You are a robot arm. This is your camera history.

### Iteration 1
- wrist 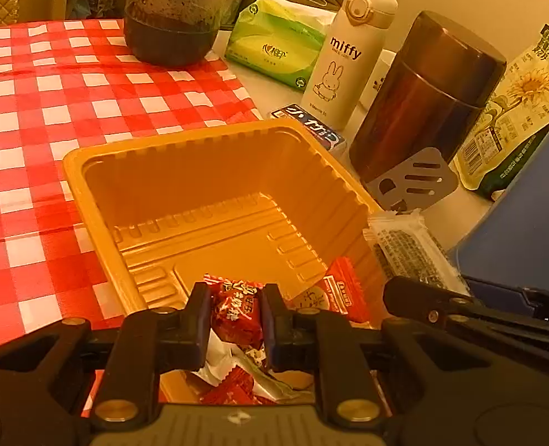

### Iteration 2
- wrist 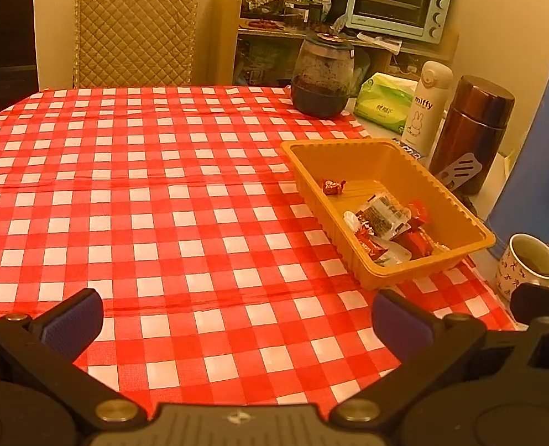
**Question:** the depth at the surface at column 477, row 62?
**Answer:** 132.1 cm

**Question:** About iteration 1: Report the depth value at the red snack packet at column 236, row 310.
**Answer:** 13.2 cm

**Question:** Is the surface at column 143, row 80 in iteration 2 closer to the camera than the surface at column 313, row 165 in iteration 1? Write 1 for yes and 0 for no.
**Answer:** 0

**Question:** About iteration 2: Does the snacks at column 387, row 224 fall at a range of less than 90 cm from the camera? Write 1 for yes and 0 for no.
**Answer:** 1

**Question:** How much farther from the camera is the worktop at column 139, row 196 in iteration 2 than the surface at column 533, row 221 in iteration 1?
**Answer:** 24.1 cm

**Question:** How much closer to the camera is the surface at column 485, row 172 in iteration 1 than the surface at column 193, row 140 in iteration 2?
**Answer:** 17.5 cm

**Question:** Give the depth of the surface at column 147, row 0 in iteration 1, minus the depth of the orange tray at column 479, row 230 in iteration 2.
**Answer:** -9.0 cm

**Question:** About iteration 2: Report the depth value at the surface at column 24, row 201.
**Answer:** 48.0 cm

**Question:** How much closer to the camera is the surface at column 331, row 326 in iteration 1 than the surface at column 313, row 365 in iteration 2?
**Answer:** 28.5 cm

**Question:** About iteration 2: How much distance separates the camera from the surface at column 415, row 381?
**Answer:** 7.1 cm

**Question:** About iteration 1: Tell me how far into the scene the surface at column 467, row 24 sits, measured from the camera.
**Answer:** 89.5 cm

